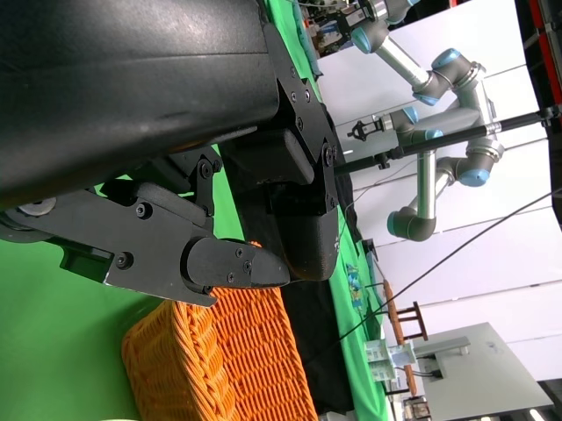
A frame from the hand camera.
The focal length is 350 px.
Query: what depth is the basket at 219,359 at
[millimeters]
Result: Approximately 364 millimeters.
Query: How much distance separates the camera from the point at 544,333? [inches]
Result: Roughly 70.1 inches from the viewpoint.
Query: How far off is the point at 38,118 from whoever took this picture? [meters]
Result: The point at 38,118 sits about 0.046 meters away.
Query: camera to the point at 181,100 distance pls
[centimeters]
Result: Roughly 6.1 centimeters from the viewpoint.
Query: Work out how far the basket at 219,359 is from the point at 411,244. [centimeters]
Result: 167.3 centimeters
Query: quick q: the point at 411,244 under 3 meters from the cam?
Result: yes
